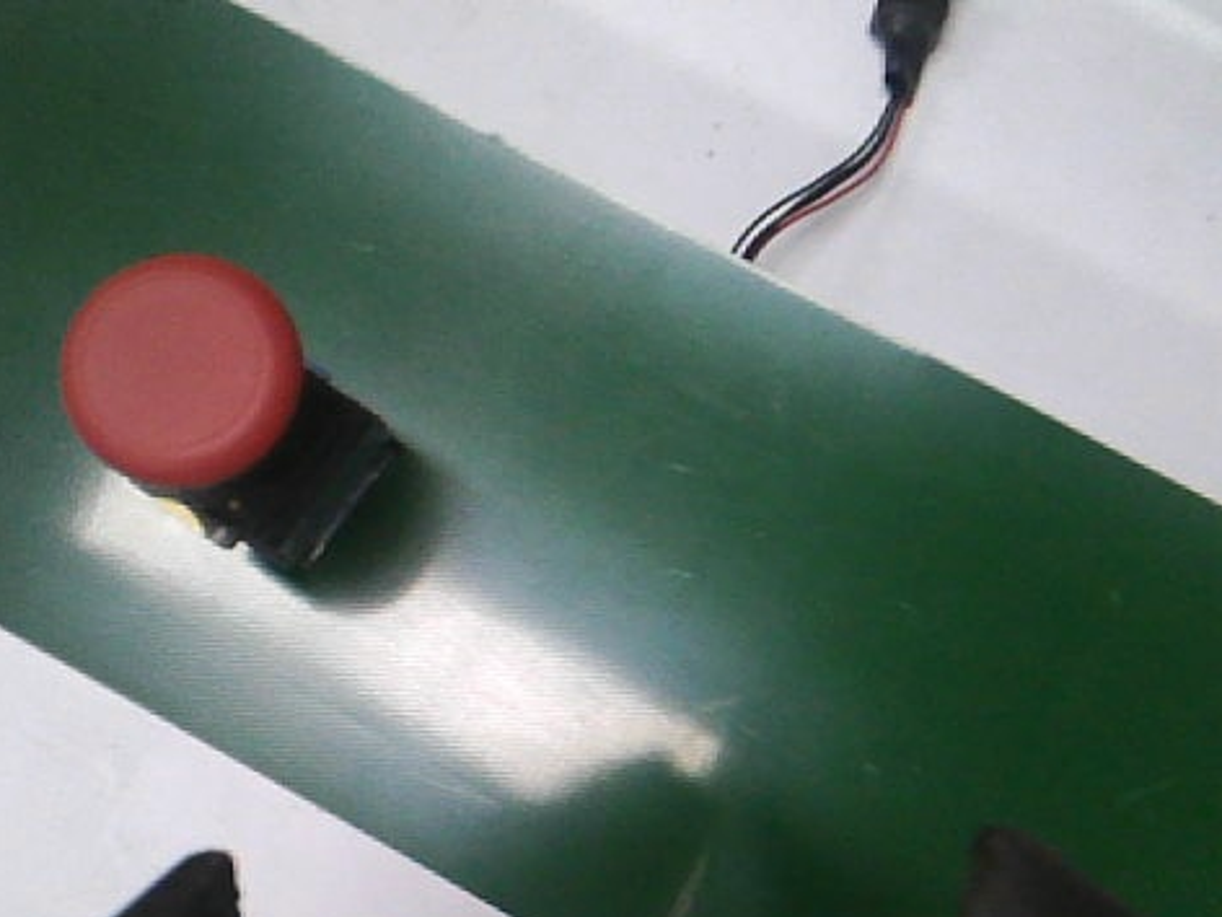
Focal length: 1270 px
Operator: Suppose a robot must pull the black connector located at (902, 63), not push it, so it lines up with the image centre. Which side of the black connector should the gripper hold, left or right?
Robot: Left.
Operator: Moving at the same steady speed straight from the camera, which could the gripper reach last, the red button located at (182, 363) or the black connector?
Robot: The black connector.
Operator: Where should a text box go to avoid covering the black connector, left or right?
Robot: Left.
